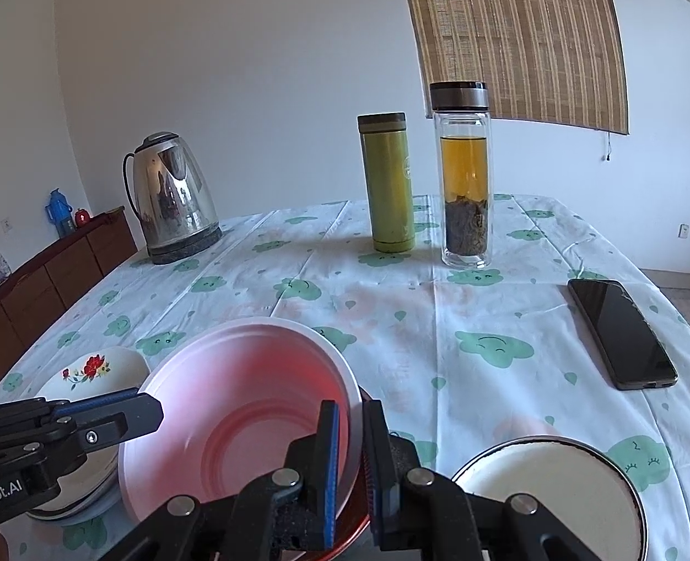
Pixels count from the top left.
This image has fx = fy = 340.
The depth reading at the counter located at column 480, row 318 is 29.5 centimetres.
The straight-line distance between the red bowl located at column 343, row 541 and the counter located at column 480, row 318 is 24.6 centimetres.
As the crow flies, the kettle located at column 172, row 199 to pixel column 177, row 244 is 8.4 centimetres.
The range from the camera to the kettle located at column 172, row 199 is 55.4 centimetres.
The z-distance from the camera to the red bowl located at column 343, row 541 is 9.2 centimetres.
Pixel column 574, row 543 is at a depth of 4.3 centimetres.
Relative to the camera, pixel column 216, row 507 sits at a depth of 6.5 centimetres.
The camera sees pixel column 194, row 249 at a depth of 58.9 centimetres.
